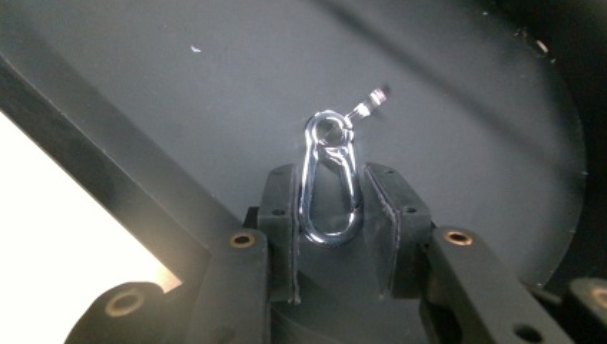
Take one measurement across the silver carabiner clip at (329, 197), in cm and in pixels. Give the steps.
Real size ~ 5.0 cm
Edges: (320, 245), (345, 115)
Size in the image = sqrt((345 - 320)**2 + (245 - 115)**2) = 132 px
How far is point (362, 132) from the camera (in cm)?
12.1
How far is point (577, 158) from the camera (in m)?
0.120
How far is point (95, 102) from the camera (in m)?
0.127
